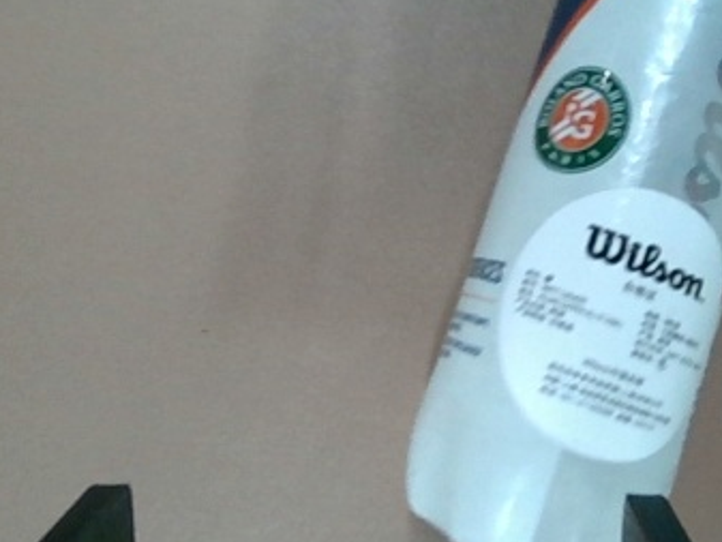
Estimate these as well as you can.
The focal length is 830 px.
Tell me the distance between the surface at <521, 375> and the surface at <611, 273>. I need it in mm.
around 35 mm
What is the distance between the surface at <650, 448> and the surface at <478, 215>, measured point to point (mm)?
around 102 mm
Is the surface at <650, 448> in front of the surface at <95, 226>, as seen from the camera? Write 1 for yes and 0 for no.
1
